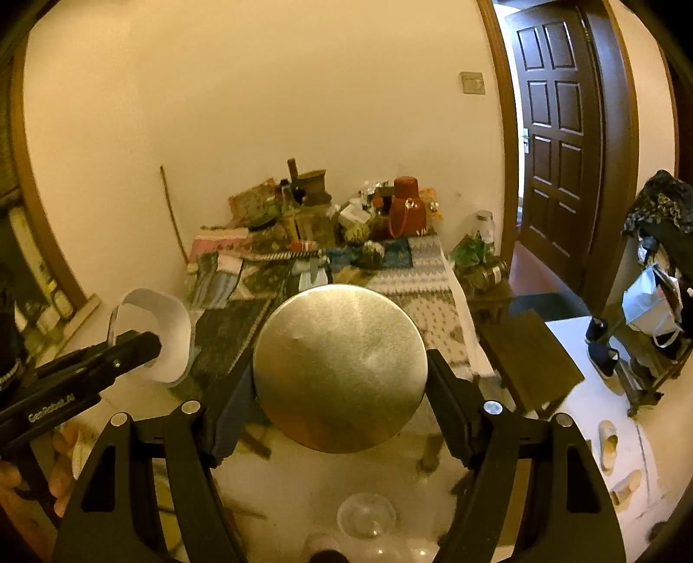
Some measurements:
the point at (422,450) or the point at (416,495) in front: The point at (416,495).
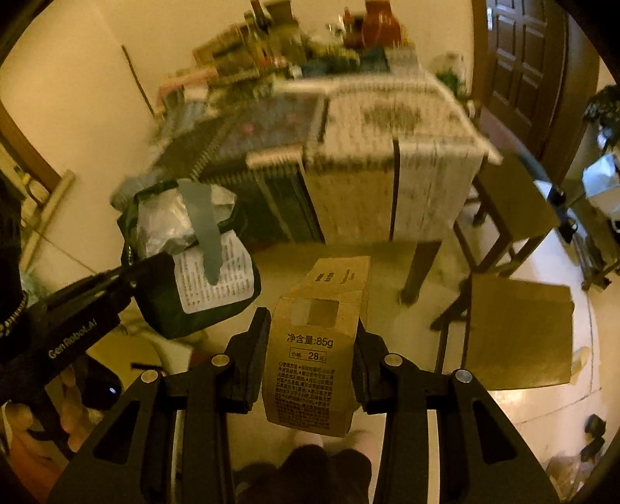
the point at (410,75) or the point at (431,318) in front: The point at (410,75).
